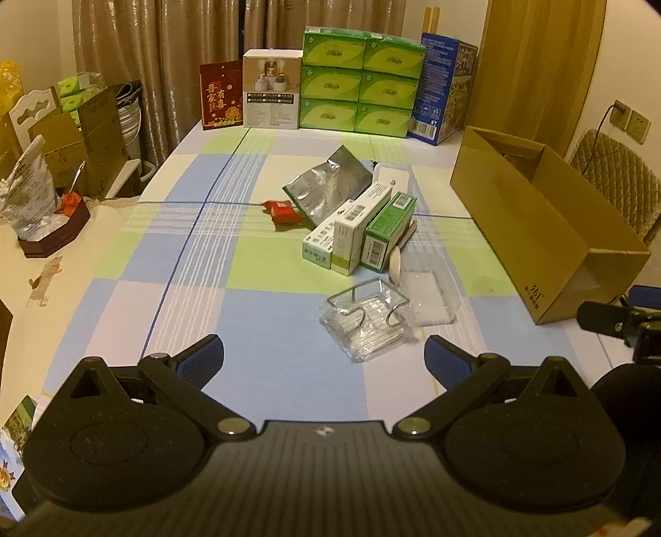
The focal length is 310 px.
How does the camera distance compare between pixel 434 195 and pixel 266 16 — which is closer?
pixel 434 195

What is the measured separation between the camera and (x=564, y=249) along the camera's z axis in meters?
0.276

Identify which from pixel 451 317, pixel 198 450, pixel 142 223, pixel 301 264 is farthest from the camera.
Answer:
pixel 142 223

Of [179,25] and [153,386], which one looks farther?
[179,25]

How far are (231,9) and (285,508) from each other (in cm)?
167.6

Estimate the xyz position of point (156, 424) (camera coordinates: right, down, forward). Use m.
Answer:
(-0.037, 0.036, 0.054)

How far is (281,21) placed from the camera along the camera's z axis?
1.172 metres

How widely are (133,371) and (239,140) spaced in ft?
2.088

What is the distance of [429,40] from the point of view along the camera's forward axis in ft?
1.764

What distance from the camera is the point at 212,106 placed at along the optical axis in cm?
61.7

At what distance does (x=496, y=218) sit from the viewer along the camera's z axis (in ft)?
1.362

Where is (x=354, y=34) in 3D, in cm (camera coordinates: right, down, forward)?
(6.2, -48.2, 52.2)

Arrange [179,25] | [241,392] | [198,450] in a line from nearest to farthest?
[198,450]
[241,392]
[179,25]

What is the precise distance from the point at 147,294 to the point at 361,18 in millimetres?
1530

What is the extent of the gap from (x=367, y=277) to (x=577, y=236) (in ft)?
0.850

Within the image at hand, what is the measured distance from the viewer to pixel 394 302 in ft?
1.122

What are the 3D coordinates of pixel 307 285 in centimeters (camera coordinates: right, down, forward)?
(-2.0, 2.6, 35.5)

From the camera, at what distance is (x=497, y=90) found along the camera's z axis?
2.348ft

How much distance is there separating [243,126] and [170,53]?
108.0 cm

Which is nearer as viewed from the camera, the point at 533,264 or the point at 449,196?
the point at 533,264

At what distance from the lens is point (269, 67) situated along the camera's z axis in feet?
1.878

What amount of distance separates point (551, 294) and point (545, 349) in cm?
7.0

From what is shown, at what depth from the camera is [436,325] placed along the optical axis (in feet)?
1.067
